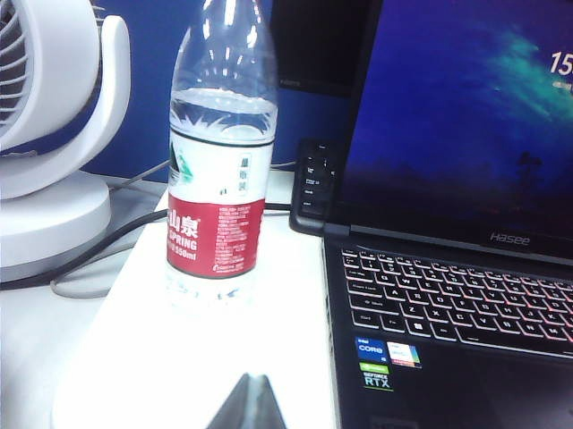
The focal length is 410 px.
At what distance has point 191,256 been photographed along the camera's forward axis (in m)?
0.255

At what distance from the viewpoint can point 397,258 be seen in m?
0.367

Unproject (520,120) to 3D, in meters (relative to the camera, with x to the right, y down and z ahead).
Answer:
(0.196, -0.083, 0.353)

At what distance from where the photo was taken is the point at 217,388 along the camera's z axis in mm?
219

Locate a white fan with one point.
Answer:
[54, 134]

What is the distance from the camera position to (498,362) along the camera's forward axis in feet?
0.869

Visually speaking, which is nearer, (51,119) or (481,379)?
(481,379)

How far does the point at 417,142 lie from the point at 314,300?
172 mm

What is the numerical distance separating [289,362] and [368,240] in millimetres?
177

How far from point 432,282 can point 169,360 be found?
0.217m

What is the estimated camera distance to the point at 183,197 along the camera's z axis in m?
0.239

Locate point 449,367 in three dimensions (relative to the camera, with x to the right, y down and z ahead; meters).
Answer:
(0.096, 0.094, 0.253)

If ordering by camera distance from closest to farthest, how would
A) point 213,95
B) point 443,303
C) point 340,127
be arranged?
point 213,95 → point 443,303 → point 340,127

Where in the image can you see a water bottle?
(219,180)

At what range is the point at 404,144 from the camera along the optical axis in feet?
1.195

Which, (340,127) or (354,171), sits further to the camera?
(340,127)

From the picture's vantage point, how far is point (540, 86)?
34.1 cm

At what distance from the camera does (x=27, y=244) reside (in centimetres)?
35.1

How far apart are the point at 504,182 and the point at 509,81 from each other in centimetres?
9.0
